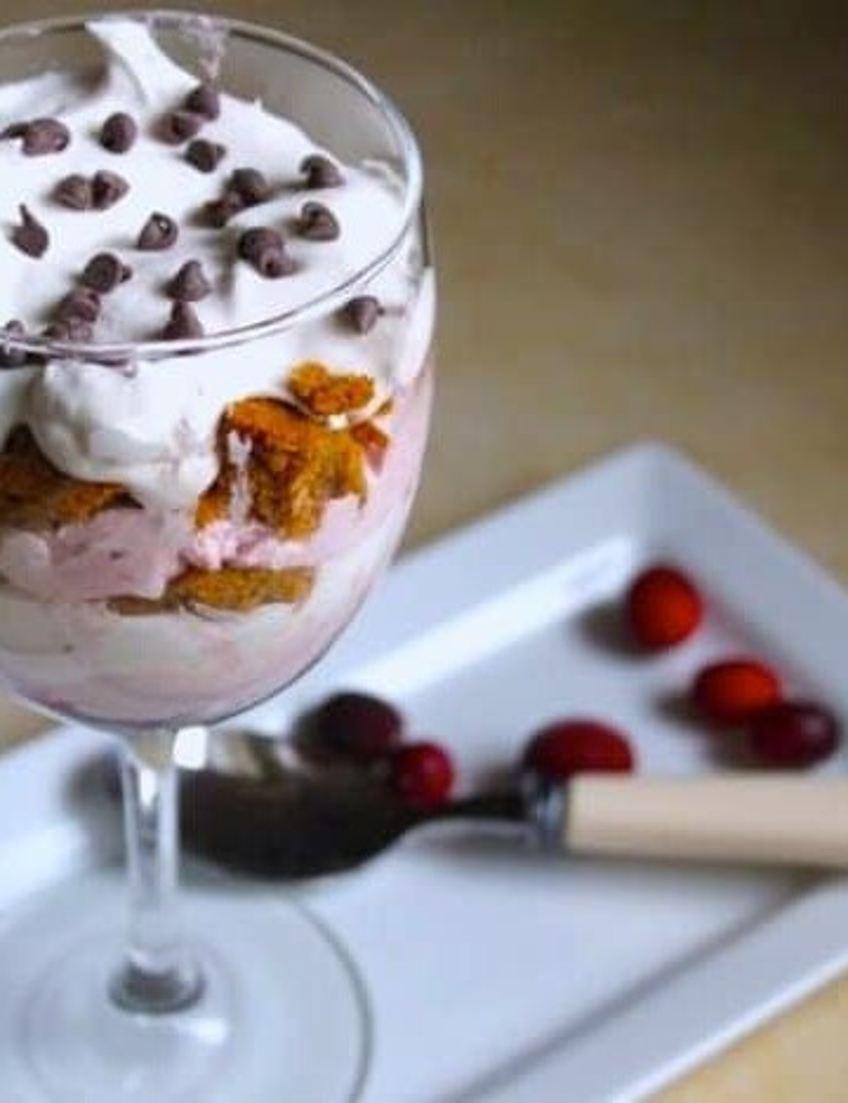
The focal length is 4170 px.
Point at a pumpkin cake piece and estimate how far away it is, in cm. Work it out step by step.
Position in the image: (222, 590)
Opposite edges: (109, 604), (312, 580)
Size in pixels = sqrt((312 - 109)**2 + (604 - 580)**2) = 204 px
Real size ~ 3.3 cm
Distance = focal length * real size / size in pixels = 4170 * 3.3 / 204 = 67.5 cm
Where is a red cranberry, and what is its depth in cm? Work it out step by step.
Position in the image: (578, 748)
Opposite edges: (526, 750), (630, 748)
Size in pixels = sqrt((630 - 526)**2 + (750 - 748)**2) = 104 px
Real size ~ 2.0 cm
Distance = focal length * real size / size in pixels = 4170 * 2.0 / 104 = 80.2 cm
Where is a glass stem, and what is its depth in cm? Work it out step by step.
Position in the image: (154, 882)
Opposite edges: (149, 731), (156, 1012)
Size in pixels = sqrt((156 - 149)**2 + (1012 - 731)**2) = 281 px
Real size ~ 5.2 cm
Distance = focal length * real size / size in pixels = 4170 * 5.2 / 281 = 77.2 cm
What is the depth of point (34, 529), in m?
0.651
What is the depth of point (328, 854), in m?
0.780
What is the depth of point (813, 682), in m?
0.821
